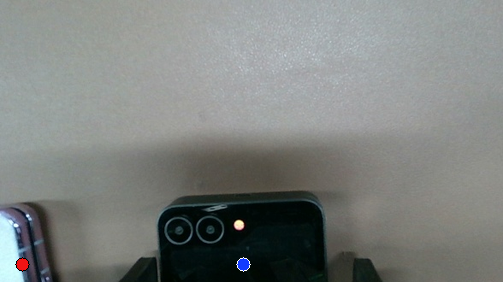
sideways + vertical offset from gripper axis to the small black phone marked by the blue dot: 0.3 centimeters left and 1.3 centimeters up, roughly.
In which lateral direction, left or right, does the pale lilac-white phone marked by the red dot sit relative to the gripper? That's left.
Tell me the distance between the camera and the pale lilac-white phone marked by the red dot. Maybe 13.7 centimeters.
